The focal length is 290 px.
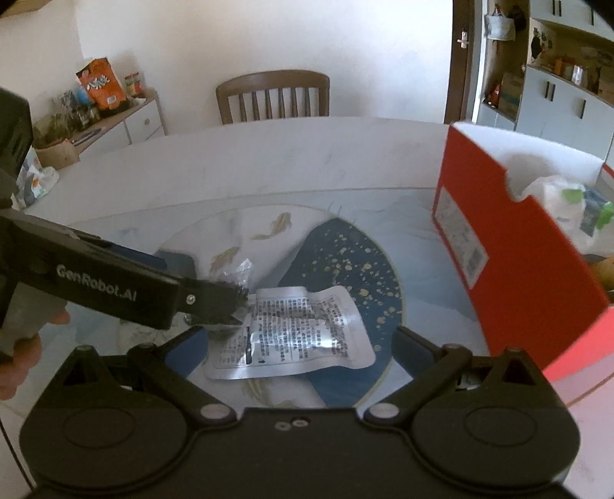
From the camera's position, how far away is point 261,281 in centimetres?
23.0

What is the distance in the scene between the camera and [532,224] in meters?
0.123

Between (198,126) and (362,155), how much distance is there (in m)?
0.956

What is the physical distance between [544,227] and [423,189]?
0.216 meters

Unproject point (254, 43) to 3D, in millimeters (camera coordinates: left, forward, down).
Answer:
(180, 825, -823)

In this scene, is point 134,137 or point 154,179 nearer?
point 154,179

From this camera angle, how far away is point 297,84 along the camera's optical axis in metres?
0.916

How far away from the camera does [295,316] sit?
0.185 metres

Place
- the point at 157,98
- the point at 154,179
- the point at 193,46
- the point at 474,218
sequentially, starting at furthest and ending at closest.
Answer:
the point at 157,98 → the point at 193,46 → the point at 154,179 → the point at 474,218

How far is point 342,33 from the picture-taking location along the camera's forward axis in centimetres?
80.7

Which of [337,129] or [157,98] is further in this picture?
[157,98]

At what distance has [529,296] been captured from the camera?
12.7 cm

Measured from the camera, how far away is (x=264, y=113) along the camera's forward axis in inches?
40.69

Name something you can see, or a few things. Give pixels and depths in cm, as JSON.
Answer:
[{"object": "wooden chair", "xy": [272, 80], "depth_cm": 90.8}]

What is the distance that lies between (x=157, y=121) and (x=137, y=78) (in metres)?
0.217

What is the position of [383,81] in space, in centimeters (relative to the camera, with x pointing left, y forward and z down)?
(-32.7, 94.9, -73.1)

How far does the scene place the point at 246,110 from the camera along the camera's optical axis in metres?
1.009

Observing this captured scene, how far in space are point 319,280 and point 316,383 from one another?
86 mm
